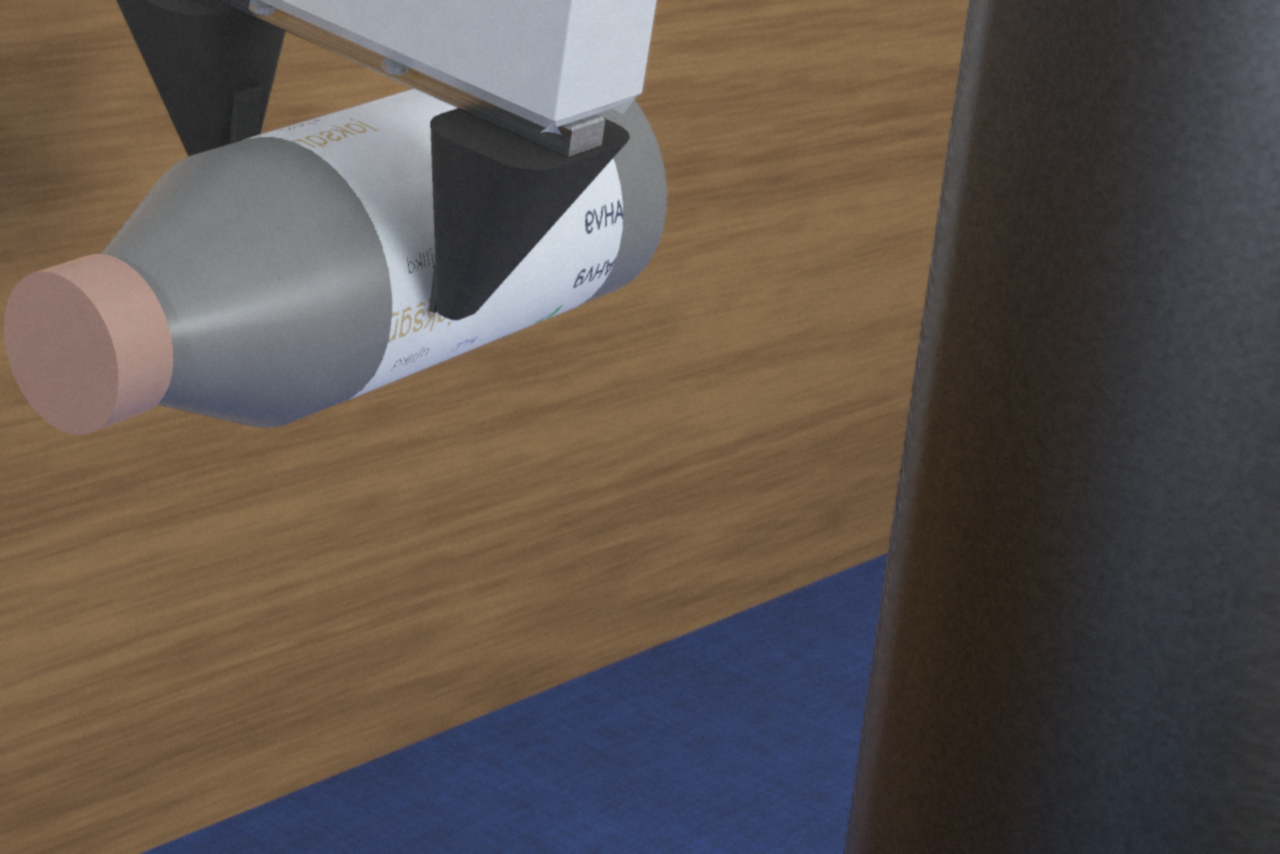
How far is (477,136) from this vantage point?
1.673 ft

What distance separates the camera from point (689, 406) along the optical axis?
968 mm

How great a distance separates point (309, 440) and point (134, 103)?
0.445ft

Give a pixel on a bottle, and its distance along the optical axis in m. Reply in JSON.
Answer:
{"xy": [302, 275], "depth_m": 0.517}

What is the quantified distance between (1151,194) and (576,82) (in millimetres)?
286

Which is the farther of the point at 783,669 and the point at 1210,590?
the point at 783,669

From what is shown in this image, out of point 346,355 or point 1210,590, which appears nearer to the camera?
point 1210,590

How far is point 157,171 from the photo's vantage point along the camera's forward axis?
0.723m

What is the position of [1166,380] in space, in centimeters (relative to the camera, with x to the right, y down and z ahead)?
(4.0, -0.4, 21.9)

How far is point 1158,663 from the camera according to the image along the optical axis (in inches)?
8.74

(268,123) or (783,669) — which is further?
(783,669)

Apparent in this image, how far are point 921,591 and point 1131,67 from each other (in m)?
0.050

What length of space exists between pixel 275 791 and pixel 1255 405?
0.668 m

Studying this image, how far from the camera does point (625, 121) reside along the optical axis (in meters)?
0.587

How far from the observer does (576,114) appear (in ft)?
1.641

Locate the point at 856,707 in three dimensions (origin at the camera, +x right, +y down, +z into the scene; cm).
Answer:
(7.5, 9.7, 98.6)

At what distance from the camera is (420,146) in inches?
21.55

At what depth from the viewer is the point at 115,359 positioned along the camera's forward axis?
1.626 ft
